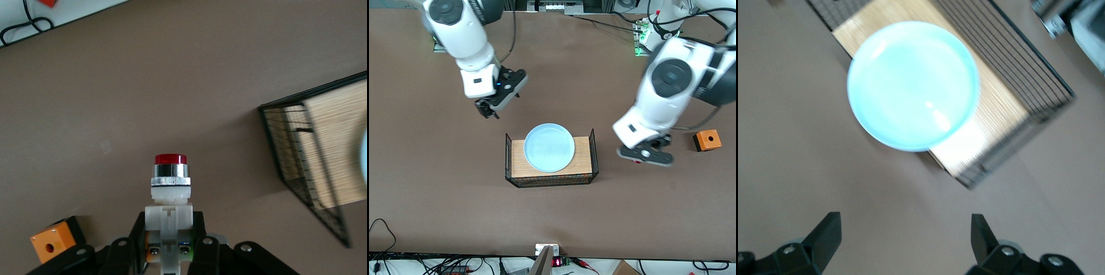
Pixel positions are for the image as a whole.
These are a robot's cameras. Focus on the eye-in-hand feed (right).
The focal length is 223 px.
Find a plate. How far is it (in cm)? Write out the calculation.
Position in the image: (913, 86)
Edges: (861, 125), (963, 44)
Span in the image = sqrt((963 - 861)^2 + (125 - 44)^2) = 130 px
Real span ≈ 18.5 cm
Depth = focal length * real span / span in the image = 223 * 18.5 / 130 = 31.7 cm
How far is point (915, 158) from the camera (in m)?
0.484
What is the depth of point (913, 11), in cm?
33.8
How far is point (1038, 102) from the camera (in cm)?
49.1
